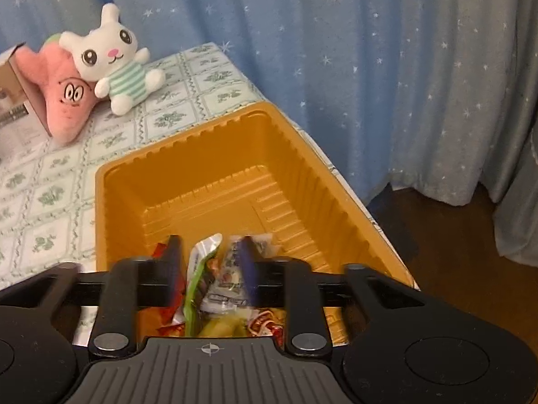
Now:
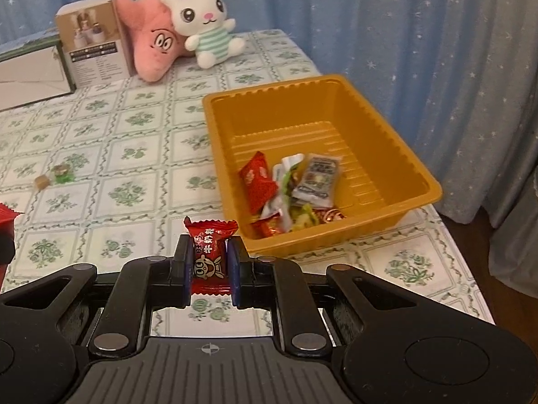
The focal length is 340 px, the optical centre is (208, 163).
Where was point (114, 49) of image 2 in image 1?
[25, 112]
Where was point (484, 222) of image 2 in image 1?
[484, 199]
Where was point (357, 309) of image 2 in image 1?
on the gripper
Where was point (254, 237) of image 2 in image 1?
hidden
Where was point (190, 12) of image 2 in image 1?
[91, 53]
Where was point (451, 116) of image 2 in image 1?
[428, 96]
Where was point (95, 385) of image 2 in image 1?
on the gripper
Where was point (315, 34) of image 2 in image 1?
[255, 38]
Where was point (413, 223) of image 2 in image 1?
hidden
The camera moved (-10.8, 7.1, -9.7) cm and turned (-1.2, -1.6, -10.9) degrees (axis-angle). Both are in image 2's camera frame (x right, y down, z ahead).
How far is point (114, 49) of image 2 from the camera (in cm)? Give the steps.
In image 1: (25, 112)
Lens distortion: too large to triangulate
Estimated depth ≈ 68.7 cm
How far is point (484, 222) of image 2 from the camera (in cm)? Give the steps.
In image 1: (484, 199)
Lens distortion: too large to triangulate
Estimated depth ≈ 108.0 cm
